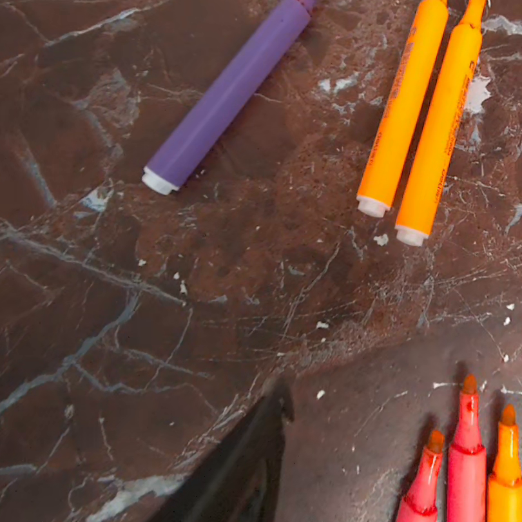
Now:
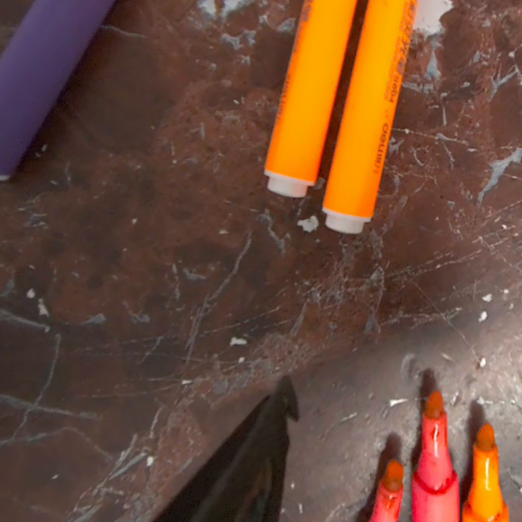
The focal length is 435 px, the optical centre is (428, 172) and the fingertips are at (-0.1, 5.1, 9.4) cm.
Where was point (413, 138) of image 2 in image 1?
[459, 183]
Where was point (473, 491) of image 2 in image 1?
[498, 460]
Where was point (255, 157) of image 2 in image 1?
[347, 189]
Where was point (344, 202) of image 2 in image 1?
[412, 221]
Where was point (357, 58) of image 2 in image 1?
[426, 125]
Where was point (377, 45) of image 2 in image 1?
[441, 116]
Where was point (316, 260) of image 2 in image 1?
[385, 267]
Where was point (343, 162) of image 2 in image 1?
[412, 194]
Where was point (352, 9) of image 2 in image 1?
[424, 93]
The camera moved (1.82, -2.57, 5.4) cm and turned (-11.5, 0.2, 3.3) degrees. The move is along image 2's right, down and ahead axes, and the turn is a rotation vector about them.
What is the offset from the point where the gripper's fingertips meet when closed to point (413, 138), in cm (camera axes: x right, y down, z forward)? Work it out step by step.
Match in image 1: (459, 183)
Lens distortion: small
Corrected for the turn = (459, 183) rotated by (11.5, -0.2, -3.3) degrees = (456, 93)
Parallax in y = 93 - 138 = -45 px
Pixels from centre = 93 - 172 = -79 px
Depth = (focal length · move down - pixels from centre · move ahead) / parallax = (435 · (-2.57) - (-79) · 5.4) / (-45) = (-1117.95 - (-426.6)) / (-45) = -691.35 / (-45) = 15.4 cm
Right of the camera = (x - centre x) · depth / focal length = (413 - 428) · 15.4 / 435 = -0.5 cm
Down from the camera = (y - centre y) · depth / focal length = (138 - 172) · 15.4 / 435 = -1.2 cm
From the fingertips = (right, down, depth) - fingertips = (-0.5, -1.2, 15.4) - (-0.1, 5.1, 9.4) = (-0.4, -6.3, 6.0) cm
Between the fingers? no
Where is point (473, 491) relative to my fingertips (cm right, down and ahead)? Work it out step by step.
Match in image 1: (498, 460)
Lens distortion: small
Corrected for the turn = (498, 460) rotated by (11.5, -0.2, -3.3) degrees = (502, 344)
Parallax in y = 344 - 491 = -147 px
Pixels from centre = 344 - 172 = 172 px
Depth = (focal length · move down - pixels from centre · move ahead) / parallax = (435 · (-2.57) - 172 · 5.4) / (-147) = (-1117.95 - 928.8) / (-147) = -2046.75 / (-147) = 13.9 cm
Right of the camera ≈ 1.4 cm
Down from the camera ≈ 9.5 cm
From the fingertips = (right, down, depth) - fingertips = (1.4, 9.5, 13.9) - (-0.1, 5.1, 9.4) = (1.5, 4.4, 4.5) cm
Between the fingers? no
